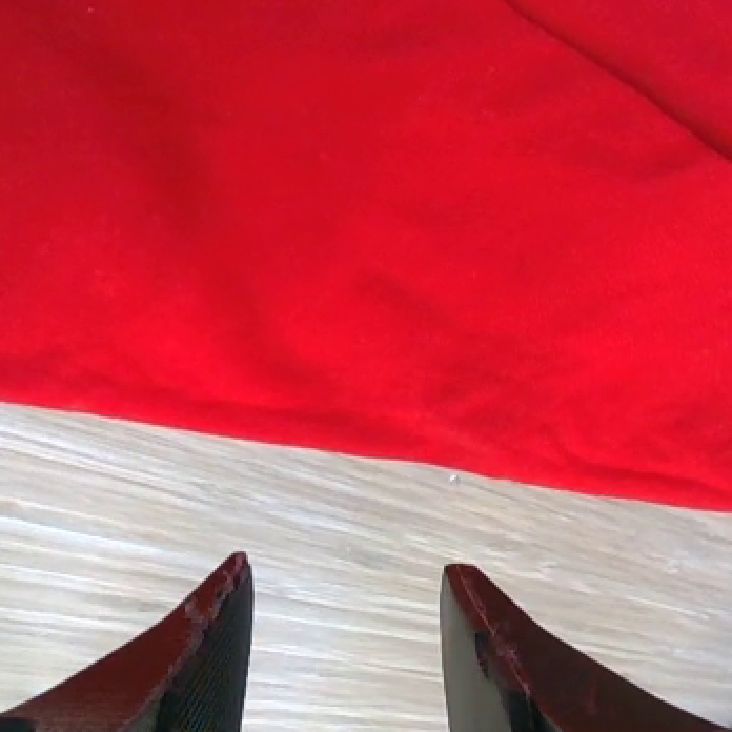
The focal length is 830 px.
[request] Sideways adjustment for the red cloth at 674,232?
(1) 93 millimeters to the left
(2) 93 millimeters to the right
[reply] 2
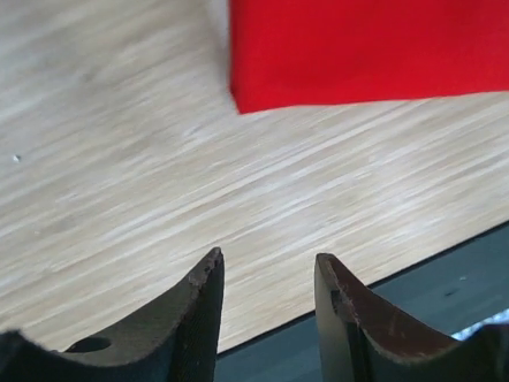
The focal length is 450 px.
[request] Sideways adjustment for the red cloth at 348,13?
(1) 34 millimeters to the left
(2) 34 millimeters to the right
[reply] 2
